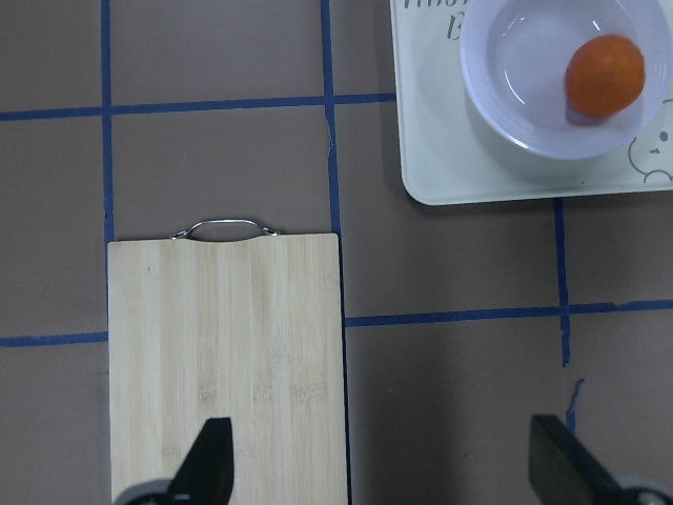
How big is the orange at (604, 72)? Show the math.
Actual size ≈ 7.5 cm
Opposite edges: (604, 36), (604, 117)
Size in the image = 117 - 36 = 81 px
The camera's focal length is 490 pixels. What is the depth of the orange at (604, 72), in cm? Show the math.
Depth = focal length · actual size / size in the image = 490 · 7.5 / 81 = 45.4 cm
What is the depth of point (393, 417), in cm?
51.5
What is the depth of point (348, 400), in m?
0.517
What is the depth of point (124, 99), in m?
0.527
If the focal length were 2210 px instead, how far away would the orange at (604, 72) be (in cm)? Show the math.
Depth = focal length · actual size / size in the image = 2210 · 7.5 / 81 = 204.6 cm
